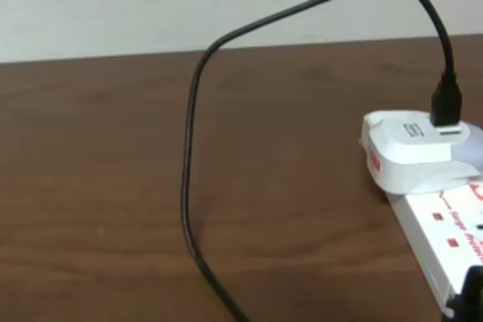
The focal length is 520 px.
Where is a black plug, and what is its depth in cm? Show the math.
Location: (446, 102)
Edges: (446, 71), (446, 124)
Span in pixels = 124 - 71 = 53 px
Actual span ≈ 3.3 cm
Depth = focal length · actual span / span in pixels = 520 · 3.3 / 53 = 32.4 cm
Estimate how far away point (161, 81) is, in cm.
55.0
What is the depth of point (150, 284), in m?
0.315
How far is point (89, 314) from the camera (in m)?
0.300
